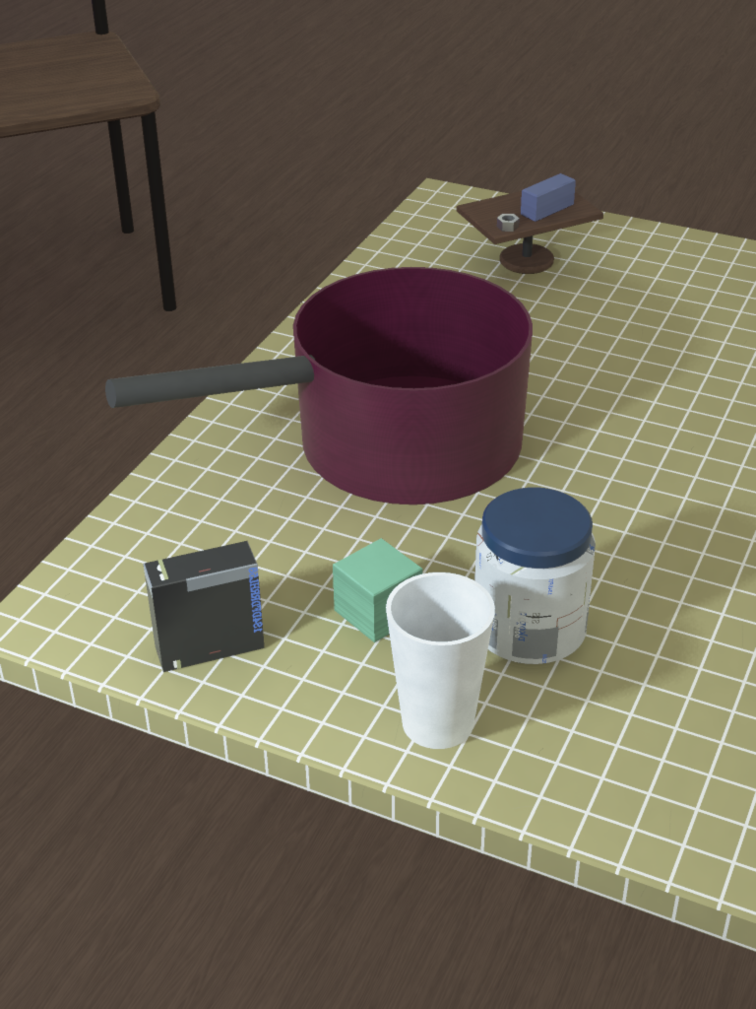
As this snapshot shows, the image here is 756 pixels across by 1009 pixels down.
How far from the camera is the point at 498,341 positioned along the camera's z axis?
1.272 m

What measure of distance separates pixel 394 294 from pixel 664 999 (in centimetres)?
94.6

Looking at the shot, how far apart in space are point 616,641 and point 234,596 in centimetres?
28.3

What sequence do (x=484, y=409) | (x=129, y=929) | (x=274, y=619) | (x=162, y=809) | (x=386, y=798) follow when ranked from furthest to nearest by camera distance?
(x=162, y=809), (x=129, y=929), (x=484, y=409), (x=274, y=619), (x=386, y=798)

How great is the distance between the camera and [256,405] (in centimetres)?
131.1

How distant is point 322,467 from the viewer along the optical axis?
1215mm

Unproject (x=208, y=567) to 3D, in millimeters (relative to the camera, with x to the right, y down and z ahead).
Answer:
(-119, 44, 1004)

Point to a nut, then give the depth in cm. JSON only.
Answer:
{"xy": [508, 222], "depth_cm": 143.7}

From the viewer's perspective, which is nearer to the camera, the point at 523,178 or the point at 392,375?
the point at 392,375

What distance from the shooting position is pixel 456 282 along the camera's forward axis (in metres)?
1.272

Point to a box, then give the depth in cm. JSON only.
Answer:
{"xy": [205, 605], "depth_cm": 101.3}

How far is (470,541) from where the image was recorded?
1153mm

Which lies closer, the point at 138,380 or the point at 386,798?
the point at 386,798

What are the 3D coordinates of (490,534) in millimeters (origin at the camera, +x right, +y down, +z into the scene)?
(78, 21, 992)

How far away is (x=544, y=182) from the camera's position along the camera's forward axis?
1.464 meters

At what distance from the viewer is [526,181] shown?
348.2 cm

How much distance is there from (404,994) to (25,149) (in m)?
2.622

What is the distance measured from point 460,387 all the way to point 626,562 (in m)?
0.190

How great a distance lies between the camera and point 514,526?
3.272ft
